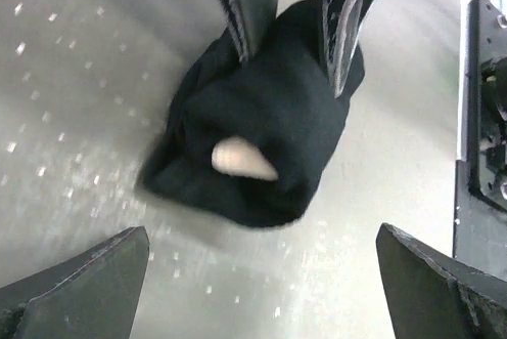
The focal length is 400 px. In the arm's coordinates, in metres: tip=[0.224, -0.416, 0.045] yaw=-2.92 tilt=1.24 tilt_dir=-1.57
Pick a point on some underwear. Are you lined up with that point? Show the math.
Underwear: pixel (273, 93)
Going straight down, the gripper lands at: (223, 247)
Offset right in the picture ≈ -0.010 m (measured in the arm's xy plane; from this camera angle, the point appears right of the landing spot)
Offset up in the picture ≈ 0.045 m
Picture right, in the arm's axes = (cos(yaw), sin(yaw)) = (cos(-2.92), sin(-2.92)) = (-0.976, -0.220)
Picture up, in the arm's axes = (-sin(yaw), cos(yaw)) = (0.220, -0.976)
Move = offset right · picture right + offset up · picture up = -0.010 · (-0.976, -0.220) + 0.045 · (0.220, -0.976) = (0.020, -0.042) m
New position = tip + move = (0.224, -0.416) + (0.020, -0.042) = (0.244, -0.458) m
Distance to move = √(0.020² + (-0.042)²) = 0.047 m
Lined up (within 0.02 m)? 0.047 ≥ 0.02, so no
